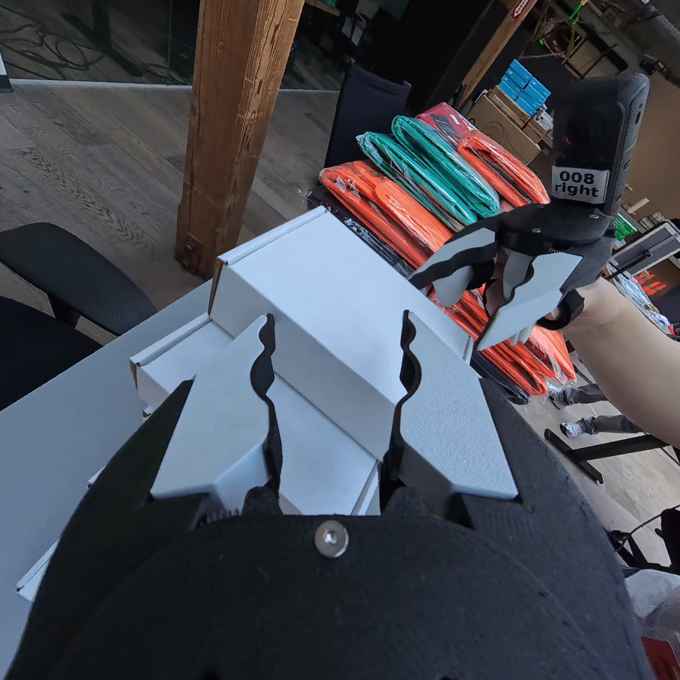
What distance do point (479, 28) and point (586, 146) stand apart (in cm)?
671.5

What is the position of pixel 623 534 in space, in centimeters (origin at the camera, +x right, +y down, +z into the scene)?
(184.8, 126.9, 186.0)

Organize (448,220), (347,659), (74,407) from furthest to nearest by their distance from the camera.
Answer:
1. (448,220)
2. (74,407)
3. (347,659)

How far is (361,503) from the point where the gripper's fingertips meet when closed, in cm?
11.5

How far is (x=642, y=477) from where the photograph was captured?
2517 millimetres

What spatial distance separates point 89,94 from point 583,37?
665.5 centimetres

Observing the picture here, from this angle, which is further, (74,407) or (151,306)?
(151,306)

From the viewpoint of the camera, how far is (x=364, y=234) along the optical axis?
24.91 inches

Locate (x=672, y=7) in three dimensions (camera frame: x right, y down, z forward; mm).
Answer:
(3935, -3927, 3374)

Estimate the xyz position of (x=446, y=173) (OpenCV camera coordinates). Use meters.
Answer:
(0.282, -0.440, 0.752)

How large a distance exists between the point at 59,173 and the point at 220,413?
1.903m

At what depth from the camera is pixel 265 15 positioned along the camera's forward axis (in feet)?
2.242

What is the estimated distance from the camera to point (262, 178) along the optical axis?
6.749 feet

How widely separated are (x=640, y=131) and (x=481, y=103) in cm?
472.0

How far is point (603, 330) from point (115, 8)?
3859 millimetres

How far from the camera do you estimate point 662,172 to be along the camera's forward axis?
16.053 feet

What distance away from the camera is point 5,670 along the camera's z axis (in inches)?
9.18

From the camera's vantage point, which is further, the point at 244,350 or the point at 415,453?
the point at 244,350

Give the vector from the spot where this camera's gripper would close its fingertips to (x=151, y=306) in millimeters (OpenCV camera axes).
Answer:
(-301, -40, 302)

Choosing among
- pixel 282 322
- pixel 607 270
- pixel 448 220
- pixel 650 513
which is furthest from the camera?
pixel 650 513

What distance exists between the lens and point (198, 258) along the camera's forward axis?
129.3cm

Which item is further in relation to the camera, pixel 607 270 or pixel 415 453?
pixel 607 270

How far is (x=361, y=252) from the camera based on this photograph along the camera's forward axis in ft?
0.670

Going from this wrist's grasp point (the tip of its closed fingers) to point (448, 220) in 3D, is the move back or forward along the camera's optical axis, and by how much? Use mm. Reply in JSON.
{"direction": "forward", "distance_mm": 554}

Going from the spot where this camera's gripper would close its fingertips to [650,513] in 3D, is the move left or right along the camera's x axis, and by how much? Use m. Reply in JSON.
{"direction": "right", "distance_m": 2.481}

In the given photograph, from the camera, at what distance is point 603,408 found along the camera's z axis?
2874 millimetres

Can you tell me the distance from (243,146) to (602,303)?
1.059 meters
